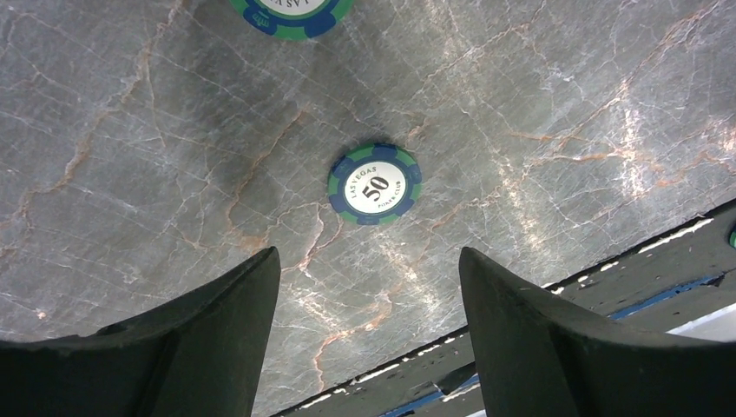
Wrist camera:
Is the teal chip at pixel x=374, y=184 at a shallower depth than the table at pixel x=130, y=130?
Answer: No
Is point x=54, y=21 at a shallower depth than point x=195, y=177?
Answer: Yes
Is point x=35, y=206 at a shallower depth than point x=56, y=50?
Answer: No
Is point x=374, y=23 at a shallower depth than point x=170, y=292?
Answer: Yes
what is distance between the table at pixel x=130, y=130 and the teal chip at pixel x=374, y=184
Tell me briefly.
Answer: Close to 91 millimetres.
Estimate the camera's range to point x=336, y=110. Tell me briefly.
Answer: Estimated at 138 millimetres.
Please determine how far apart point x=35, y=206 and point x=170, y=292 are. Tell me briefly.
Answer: The distance is about 64 millimetres.
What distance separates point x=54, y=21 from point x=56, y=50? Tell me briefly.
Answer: I'd say 8 millimetres.
